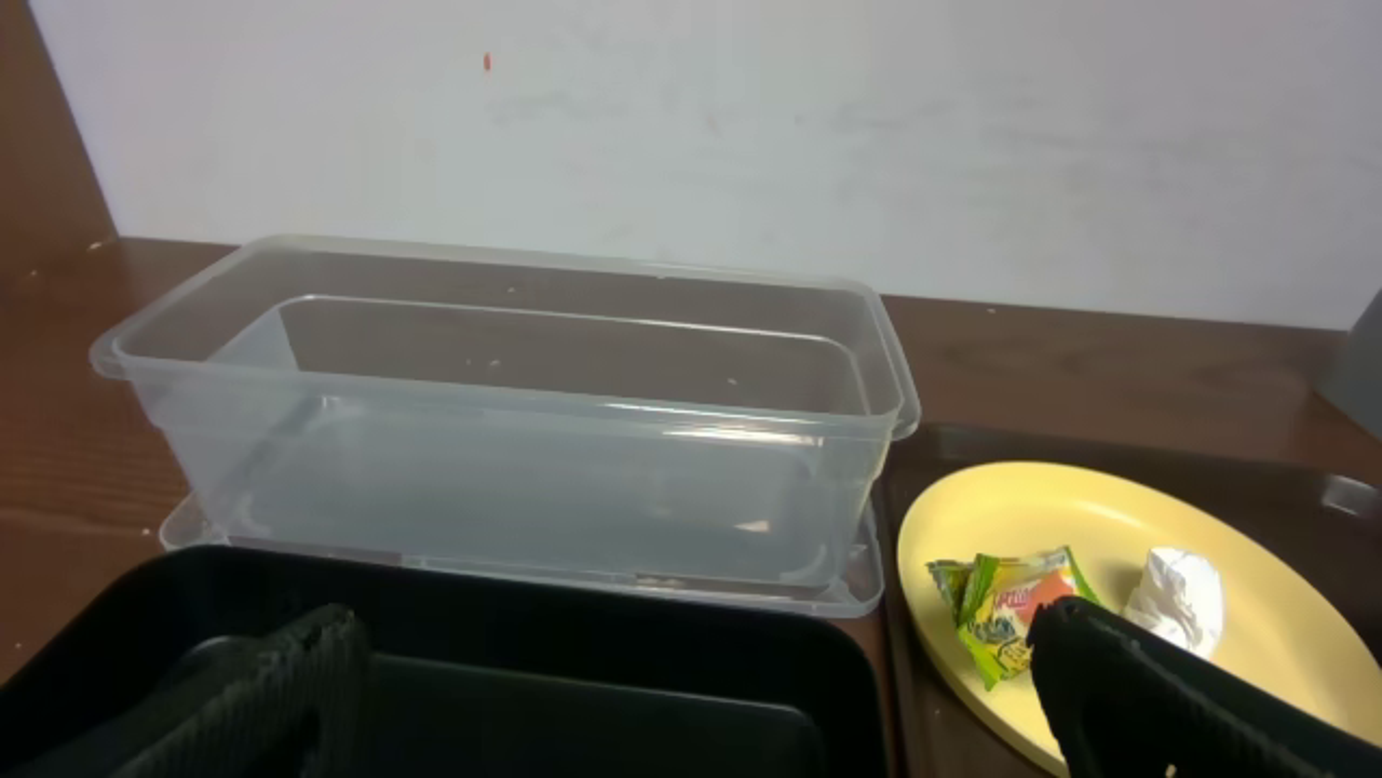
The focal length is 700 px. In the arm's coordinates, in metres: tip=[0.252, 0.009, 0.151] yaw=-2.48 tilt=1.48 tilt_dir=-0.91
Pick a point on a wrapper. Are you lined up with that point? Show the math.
Wrapper: pixel (1005, 612)
Going straight down, the gripper lands: below the image
Gap right in the image ≈ 0.129 m
Gap up in the image ≈ 0.122 m
Image right, in the arm's axes = (cos(yaw), sin(yaw)) = (cos(-2.48), sin(-2.48)) = (-0.789, -0.614)
Image up, in the arm's axes = (-sin(yaw), cos(yaw)) = (0.614, -0.789)
Move = gap right × image right + gap up × image up = 0.129 × (-0.789, -0.614) + 0.122 × (0.614, -0.789) = (-0.027, -0.175) m
Target = tip + move = (0.252, 0.009) + (-0.027, -0.175) = (0.225, -0.166) m
Length of the move = √((-0.027)² + (-0.175)²) = 0.177 m
Lined up (within 0.02 m)? 0.177 ≥ 0.02, so no
